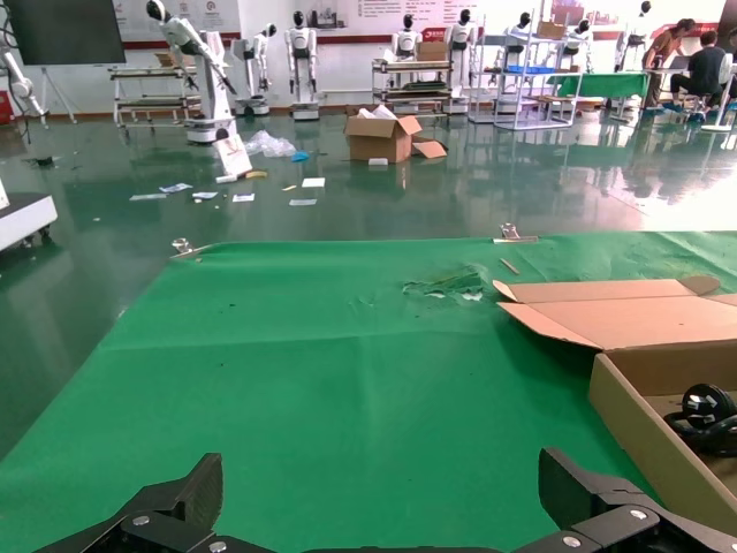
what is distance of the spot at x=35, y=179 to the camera 3.7 m
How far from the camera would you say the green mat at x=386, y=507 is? 0.3 m
